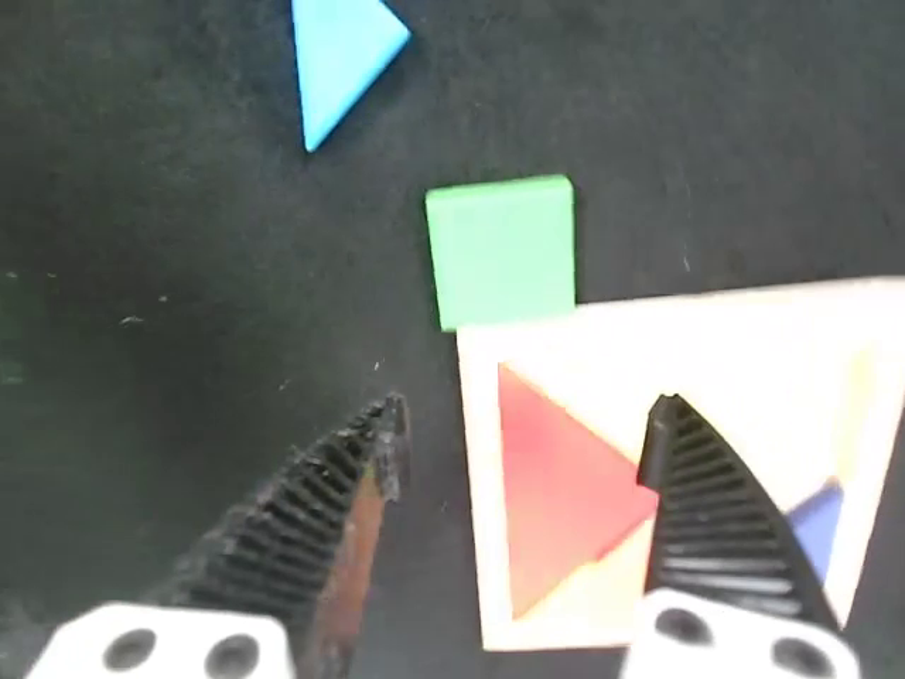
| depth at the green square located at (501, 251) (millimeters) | 168 |
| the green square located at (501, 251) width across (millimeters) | 38 |
